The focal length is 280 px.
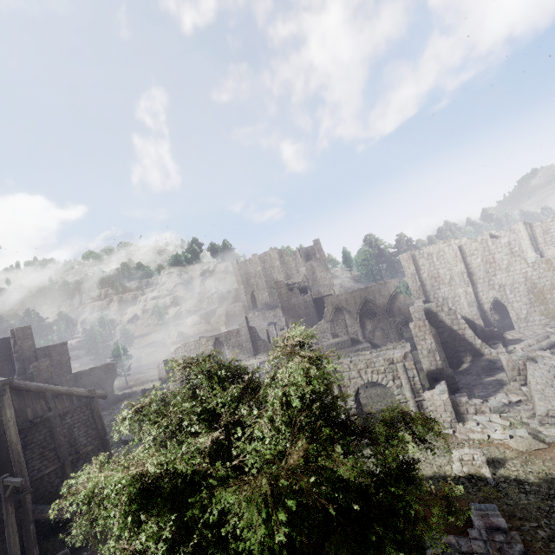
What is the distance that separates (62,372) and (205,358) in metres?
41.3

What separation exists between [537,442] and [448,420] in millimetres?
4028

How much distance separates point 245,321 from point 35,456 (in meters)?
27.0

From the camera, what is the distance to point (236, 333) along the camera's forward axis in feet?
136

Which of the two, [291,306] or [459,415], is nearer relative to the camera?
[459,415]

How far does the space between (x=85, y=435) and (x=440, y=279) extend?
37562mm

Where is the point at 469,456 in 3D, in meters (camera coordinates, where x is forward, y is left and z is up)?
(12.86, -8.90, -8.30)

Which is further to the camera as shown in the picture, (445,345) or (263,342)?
(263,342)

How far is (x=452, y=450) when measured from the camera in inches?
581

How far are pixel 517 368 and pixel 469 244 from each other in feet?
60.4

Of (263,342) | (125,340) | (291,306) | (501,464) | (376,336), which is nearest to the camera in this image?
(501,464)

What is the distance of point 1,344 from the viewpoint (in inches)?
1226

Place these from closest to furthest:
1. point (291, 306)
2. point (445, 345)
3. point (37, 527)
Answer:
point (37, 527) < point (445, 345) < point (291, 306)

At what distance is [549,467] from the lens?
38.4ft

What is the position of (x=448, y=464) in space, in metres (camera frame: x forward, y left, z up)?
(13.75, -8.49, -9.26)

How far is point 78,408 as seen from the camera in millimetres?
18391

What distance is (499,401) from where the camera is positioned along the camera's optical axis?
1588cm

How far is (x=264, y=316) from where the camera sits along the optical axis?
187ft

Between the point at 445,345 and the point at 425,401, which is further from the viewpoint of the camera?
the point at 445,345

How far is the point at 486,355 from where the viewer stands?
23.8 metres

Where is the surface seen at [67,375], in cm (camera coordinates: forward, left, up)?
(3797, 2877, -1335)

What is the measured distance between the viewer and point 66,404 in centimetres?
1789

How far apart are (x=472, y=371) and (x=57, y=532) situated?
97.8 ft
